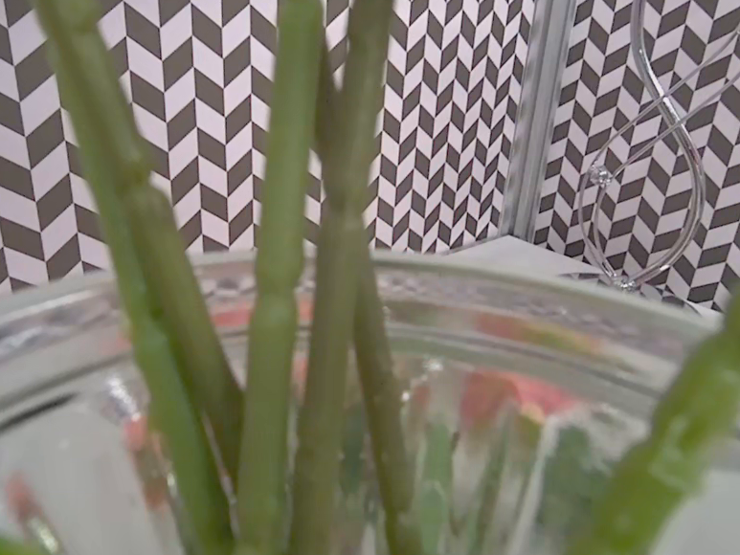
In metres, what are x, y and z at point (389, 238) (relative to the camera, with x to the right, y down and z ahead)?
(0.016, -0.038, 0.701)

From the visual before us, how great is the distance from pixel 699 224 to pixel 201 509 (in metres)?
0.788

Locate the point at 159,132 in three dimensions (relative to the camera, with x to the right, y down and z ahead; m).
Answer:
(-0.163, -0.104, 0.476)

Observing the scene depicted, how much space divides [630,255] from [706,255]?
0.079 metres

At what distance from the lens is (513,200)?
88.5 centimetres

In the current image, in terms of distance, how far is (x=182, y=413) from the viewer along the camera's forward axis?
5.5 cm

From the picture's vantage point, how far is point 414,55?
25.13 inches

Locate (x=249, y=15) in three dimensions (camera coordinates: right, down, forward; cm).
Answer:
(-9.8, -19.6, 50.5)

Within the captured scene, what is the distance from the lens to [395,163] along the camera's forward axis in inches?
26.19

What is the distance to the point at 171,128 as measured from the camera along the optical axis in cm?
48.5

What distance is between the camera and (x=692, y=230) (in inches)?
29.12

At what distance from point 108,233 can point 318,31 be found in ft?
0.083

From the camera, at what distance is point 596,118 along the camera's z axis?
799 millimetres

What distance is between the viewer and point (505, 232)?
0.905 m

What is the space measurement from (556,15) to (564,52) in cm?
4.1

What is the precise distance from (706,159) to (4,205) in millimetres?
678

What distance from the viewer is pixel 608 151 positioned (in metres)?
0.802
